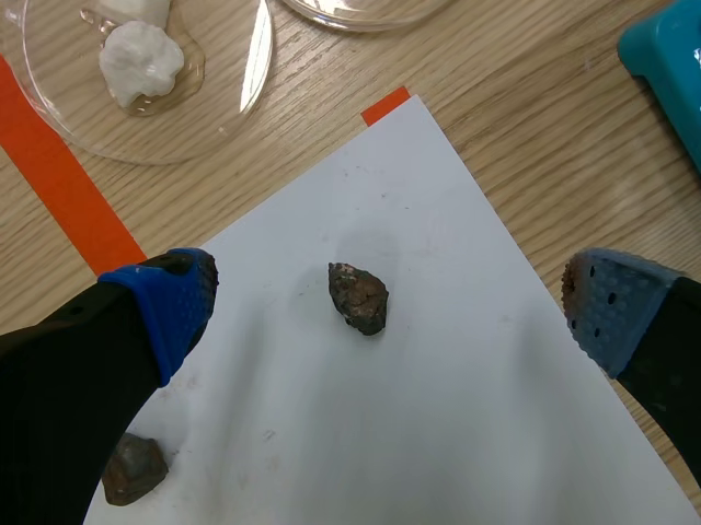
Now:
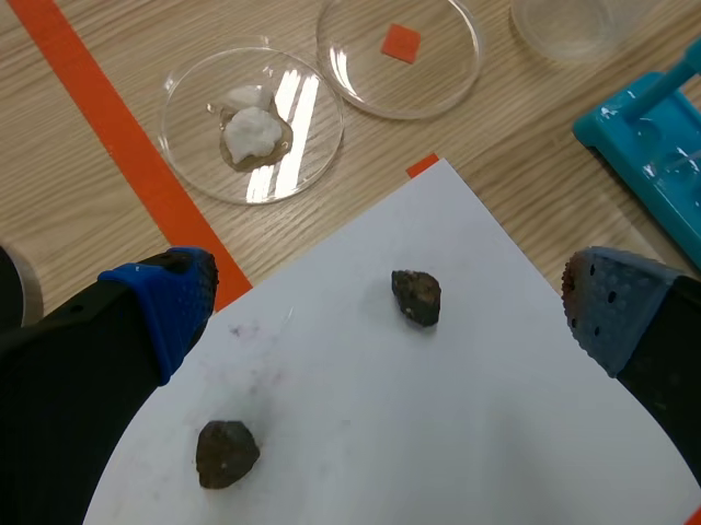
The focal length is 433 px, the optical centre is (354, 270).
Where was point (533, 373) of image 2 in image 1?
[502, 389]
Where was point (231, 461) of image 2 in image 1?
[129, 487]
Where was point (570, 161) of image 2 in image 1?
[603, 98]
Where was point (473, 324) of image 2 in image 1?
[433, 327]
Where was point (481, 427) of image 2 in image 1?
[429, 447]
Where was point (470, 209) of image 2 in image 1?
[447, 172]
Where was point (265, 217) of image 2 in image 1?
[169, 181]
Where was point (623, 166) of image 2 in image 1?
[682, 111]
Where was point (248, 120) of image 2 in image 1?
[126, 46]
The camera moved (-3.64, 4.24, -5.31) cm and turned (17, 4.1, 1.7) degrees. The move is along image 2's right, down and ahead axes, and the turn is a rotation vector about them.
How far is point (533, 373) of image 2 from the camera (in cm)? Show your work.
Match in image 1: (502, 389)
Lens distortion: small
Without the rotation = (502, 389) rotated by (-17, -4.1, -1.7) degrees = (492, 535)
Shift in y = 535 − 373 = 162 px
Pixels from centre = 535 − 270 = 265 px
Depth = (focal length × move down − pixels from centre × move ahead) ÷ shift = (433 × 4.24 − 265 × (-5.31)) ÷ 162 = (1835.92 − (-1407.15)) ÷ 162 = 3243.07 ÷ 162 = 20.0 cm
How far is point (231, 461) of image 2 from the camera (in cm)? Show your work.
Match in image 1: (129, 487)
Lens distortion: small
Without the rotation = (129, 487) rotated by (-17, -4.1, -1.7) degrees = (36, 710)
Shift in y = 710 − 461 = 249 px
Pixels from centre = 710 − 270 = 440 px
Depth = (focal length × move down − pixels from centre × move ahead) ÷ shift = (433 × 4.24 − 440 × (-5.31)) ÷ 249 = (1835.92 − (-2336.4)) ÷ 249 = 4172.32 ÷ 249 = 16.8 cm
